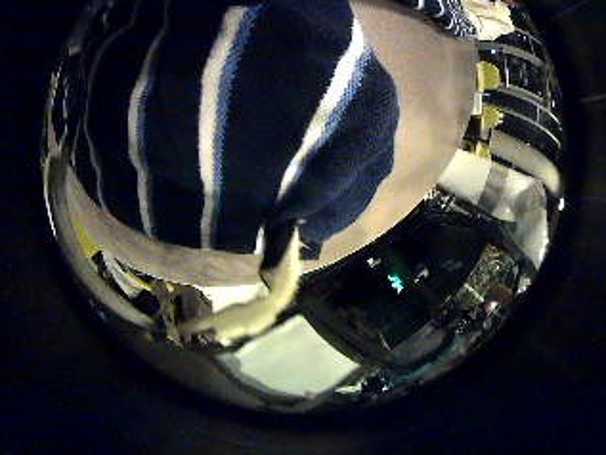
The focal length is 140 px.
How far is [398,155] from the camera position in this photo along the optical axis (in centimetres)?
7.6

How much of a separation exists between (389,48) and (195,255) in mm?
158

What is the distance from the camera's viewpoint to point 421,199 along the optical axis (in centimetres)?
13.6

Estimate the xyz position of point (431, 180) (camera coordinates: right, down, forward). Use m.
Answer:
(0.140, -0.033, 0.122)

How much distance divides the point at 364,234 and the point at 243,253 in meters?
0.089

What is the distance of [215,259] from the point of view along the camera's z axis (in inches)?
3.31

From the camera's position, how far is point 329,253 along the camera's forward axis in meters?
0.118

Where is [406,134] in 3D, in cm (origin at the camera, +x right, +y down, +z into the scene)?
(6.9, -5.1, 6.7)

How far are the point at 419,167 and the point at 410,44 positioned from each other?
0.316ft

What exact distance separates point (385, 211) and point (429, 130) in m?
0.076

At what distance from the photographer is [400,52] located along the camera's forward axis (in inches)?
1.05

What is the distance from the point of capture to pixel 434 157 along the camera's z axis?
100 mm

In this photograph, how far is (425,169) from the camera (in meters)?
0.102

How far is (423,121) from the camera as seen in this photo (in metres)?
0.065

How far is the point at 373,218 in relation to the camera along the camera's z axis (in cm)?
11.0

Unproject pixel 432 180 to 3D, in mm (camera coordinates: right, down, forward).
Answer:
(146, -33, 124)

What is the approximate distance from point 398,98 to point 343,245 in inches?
4.27
